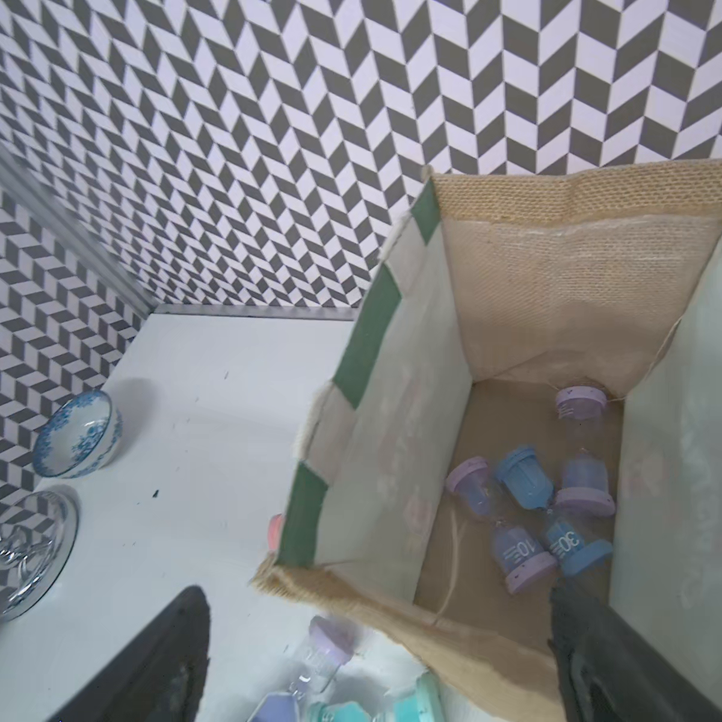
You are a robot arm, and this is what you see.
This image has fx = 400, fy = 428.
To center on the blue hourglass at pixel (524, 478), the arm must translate right.
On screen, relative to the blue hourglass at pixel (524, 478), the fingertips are lower.
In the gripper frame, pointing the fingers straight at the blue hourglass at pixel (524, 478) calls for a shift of 14.2 cm to the right and 12.6 cm down.
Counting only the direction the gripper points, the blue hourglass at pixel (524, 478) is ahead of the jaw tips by 18.9 cm.
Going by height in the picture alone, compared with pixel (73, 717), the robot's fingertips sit higher.
